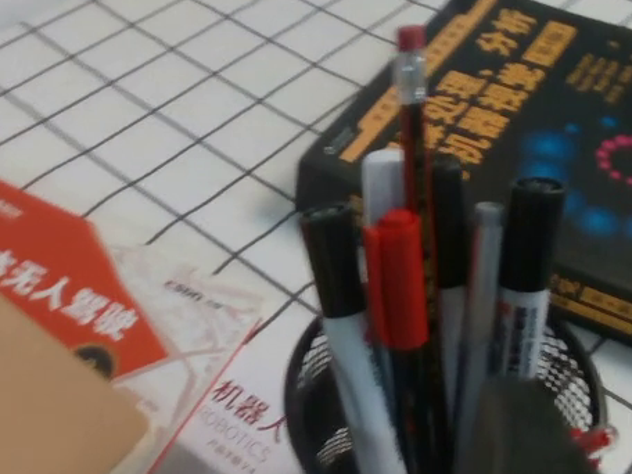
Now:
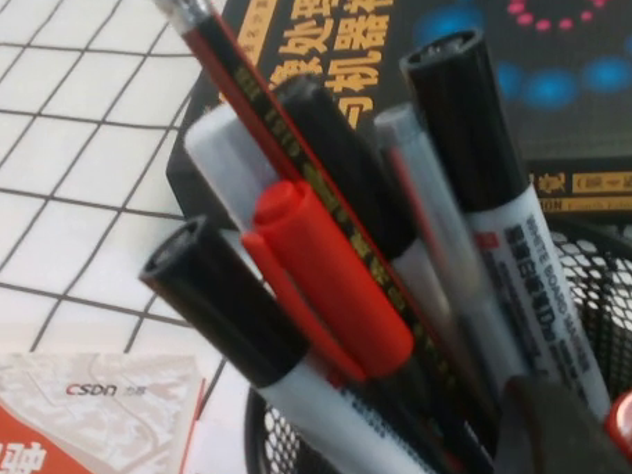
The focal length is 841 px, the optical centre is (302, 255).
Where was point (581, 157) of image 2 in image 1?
[598, 277]
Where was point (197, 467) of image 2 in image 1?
[232, 376]
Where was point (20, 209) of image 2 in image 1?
[174, 140]
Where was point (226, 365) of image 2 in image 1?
[280, 316]
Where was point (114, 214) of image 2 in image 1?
[241, 173]
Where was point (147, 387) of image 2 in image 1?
[223, 305]
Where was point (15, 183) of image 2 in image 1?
[178, 119]
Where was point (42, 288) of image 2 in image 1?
[168, 205]
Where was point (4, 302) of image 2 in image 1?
[137, 203]
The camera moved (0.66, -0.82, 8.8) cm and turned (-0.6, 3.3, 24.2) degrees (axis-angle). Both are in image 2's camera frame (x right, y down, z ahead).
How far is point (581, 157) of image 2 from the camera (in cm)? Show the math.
Same point in image 1: (598, 277)
Lens distortion: small
Corrected for the turn = (598, 277) rotated by (0.6, -3.3, -24.2) degrees = (528, 157)
Shift in x = 528 - 581 = -53 px
Pixels from centre = 528 - 302 = 226 px
Depth = (focal length * move right - pixels from centre * move ahead) / shift = (841 * 0.66 - 226 * 8.8) / (-53) = (555.06 - 1988.8) / (-53) = -1433.74 / (-53) = 27.1 cm
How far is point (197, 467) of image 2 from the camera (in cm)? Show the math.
Same point in image 1: (232, 376)
Lens distortion: small
Corrected for the turn = (232, 376) rotated by (0.6, -3.3, -24.2) degrees = (239, 396)
Shift in y = 396 - 467 = -71 px
Pixels from centre = 396 - 255 = 141 px
Depth = (focal length * move down - pixels from centre * move ahead) / shift = (841 * (-0.82) - 141 * 8.8) / (-71) = (-689.62 - 1240.8) / (-71) = -1930.42 / (-71) = 27.2 cm
